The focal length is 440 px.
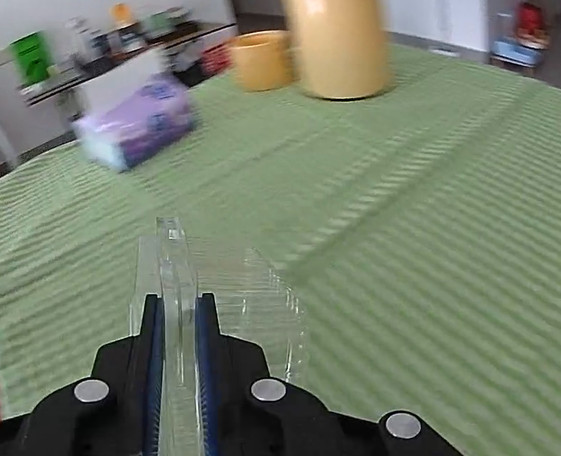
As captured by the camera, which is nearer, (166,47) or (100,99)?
(100,99)

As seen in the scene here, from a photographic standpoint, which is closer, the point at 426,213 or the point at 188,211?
the point at 426,213

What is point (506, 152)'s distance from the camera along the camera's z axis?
0.44 meters

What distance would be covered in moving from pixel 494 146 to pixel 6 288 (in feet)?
1.79

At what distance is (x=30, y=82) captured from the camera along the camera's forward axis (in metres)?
2.01

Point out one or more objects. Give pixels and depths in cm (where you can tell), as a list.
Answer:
- yellow cup (262, 58): 64.3 cm
- purple tissue pack (138, 121): 51.4 cm
- clear plastic container (226, 314)

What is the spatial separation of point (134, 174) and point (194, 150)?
0.08m

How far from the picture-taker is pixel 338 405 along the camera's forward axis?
0.26m

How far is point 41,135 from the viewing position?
2274 millimetres

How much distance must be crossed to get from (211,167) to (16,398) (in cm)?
32.9

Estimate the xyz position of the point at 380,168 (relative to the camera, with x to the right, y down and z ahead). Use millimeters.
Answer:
(107, -60, 451)

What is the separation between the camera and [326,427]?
0.239ft

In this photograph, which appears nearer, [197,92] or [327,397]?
[327,397]

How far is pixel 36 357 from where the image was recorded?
302 millimetres

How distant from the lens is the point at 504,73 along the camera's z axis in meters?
0.61

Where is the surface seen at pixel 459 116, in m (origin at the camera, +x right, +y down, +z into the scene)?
(0.237, -0.136, 0.518)

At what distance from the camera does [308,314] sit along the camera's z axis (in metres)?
0.32

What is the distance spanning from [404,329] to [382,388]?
1.93 inches
